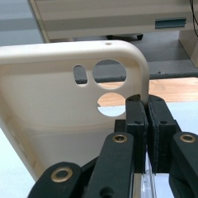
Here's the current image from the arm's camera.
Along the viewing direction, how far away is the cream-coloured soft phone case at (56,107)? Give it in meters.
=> ~0.136 meters
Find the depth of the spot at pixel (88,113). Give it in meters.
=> ~0.140 meters
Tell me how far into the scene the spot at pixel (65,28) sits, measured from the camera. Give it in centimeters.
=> ~132.4 centimeters
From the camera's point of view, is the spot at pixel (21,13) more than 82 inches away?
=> no
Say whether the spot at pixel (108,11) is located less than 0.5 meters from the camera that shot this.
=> no
